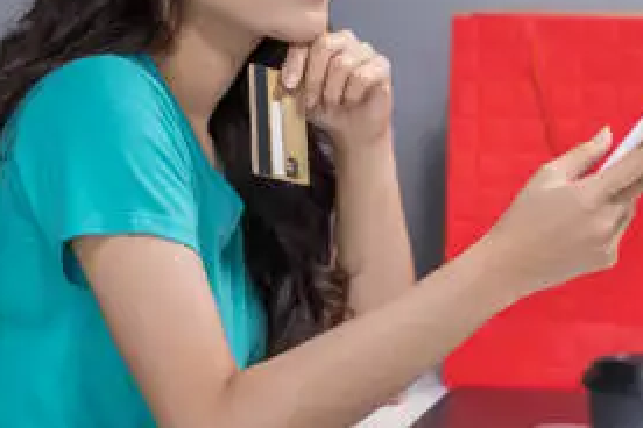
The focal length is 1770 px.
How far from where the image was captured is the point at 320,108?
151 centimetres

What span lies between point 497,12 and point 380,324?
1.74ft

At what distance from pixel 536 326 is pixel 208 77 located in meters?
0.37

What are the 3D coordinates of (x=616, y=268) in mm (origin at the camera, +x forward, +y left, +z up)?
(1554, -261, -49)

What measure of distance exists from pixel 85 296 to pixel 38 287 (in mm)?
37

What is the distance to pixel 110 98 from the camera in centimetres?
128

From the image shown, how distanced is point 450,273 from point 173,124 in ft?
0.92

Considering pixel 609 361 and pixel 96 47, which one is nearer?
pixel 609 361

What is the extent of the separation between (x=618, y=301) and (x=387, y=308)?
0.42 m

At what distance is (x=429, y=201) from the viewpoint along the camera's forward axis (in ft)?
5.84

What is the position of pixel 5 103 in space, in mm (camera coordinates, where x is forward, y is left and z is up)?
(1377, 242, 85)

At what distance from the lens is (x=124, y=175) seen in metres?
1.24

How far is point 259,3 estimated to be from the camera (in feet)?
4.58

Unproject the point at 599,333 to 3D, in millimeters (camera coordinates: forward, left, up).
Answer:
(1558, -246, -106)

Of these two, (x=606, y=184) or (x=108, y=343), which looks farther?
(x=108, y=343)

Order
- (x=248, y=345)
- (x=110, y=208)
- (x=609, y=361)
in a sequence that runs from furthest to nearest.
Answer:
(x=248, y=345) → (x=110, y=208) → (x=609, y=361)

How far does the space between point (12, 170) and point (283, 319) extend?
0.31 metres

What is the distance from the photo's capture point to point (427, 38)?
1.78 m

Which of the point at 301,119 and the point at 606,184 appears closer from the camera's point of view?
the point at 606,184

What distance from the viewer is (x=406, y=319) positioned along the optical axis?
1.18m

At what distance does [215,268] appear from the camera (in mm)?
1435

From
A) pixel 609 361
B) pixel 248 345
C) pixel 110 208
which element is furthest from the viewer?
pixel 248 345

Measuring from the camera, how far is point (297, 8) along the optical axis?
1.40 meters
